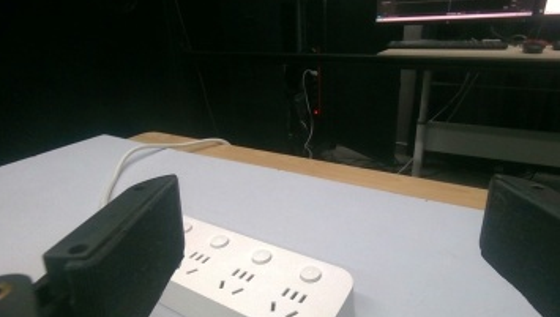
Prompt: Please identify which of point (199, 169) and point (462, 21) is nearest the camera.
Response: point (199, 169)

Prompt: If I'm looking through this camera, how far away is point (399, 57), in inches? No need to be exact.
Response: 43

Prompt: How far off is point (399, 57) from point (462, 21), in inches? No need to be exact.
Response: 24

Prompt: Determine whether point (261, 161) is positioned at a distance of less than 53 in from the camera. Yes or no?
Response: Yes.

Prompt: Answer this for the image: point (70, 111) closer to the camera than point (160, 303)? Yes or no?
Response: No.

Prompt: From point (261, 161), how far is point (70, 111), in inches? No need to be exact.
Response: 34

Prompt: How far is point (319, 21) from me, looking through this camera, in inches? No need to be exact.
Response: 85

